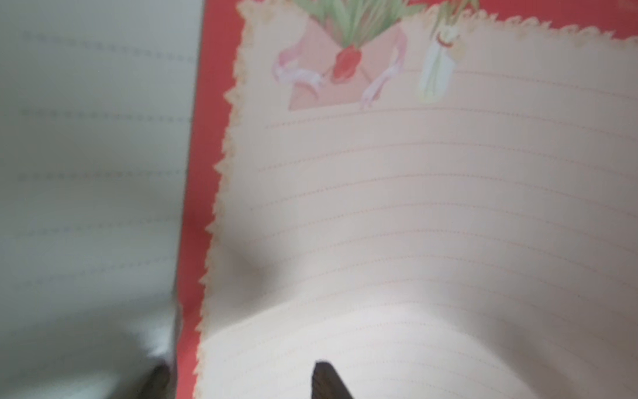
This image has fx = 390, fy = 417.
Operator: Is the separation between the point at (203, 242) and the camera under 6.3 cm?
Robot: No.
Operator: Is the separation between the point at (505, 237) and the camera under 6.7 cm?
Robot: No.
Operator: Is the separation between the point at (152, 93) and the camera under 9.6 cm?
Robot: Yes.
